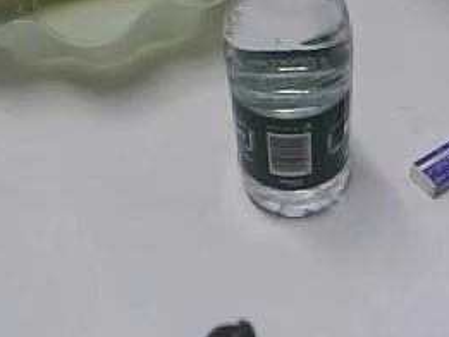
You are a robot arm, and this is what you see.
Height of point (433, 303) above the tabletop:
0.0 cm.
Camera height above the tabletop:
35.4 cm.
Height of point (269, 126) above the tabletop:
7.0 cm.
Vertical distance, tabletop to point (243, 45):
11.2 cm.
